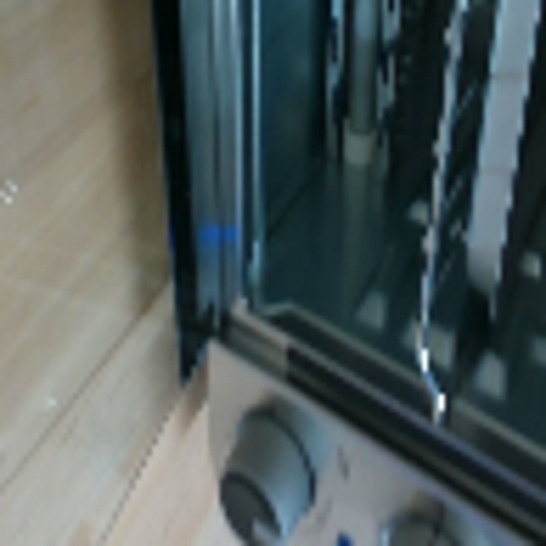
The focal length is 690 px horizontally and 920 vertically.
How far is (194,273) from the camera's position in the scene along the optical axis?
24.8cm

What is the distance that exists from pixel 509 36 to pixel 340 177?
0.128 meters

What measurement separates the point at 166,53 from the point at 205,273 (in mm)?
67

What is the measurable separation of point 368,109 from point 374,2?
0.037 meters

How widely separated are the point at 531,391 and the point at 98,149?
163 mm

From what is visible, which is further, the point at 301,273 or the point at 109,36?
the point at 301,273

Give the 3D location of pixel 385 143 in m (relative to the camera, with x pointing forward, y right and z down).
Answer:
(0.323, 0.053, -0.045)

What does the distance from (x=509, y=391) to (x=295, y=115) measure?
0.121m

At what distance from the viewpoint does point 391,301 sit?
0.904ft

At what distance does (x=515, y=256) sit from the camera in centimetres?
27.0

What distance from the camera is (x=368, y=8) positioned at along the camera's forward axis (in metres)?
0.302

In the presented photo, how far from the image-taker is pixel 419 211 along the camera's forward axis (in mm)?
310

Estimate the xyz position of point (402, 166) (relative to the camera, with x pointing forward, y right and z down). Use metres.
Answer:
(0.328, 0.061, -0.038)

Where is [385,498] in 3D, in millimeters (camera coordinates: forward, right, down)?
(257, 41, 62)

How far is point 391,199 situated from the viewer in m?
0.314

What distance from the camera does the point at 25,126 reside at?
19.1 cm

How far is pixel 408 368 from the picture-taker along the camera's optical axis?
10.07 inches

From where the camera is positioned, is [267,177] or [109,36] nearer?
[109,36]

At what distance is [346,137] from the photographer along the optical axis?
32.7 centimetres

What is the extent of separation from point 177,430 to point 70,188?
0.132m
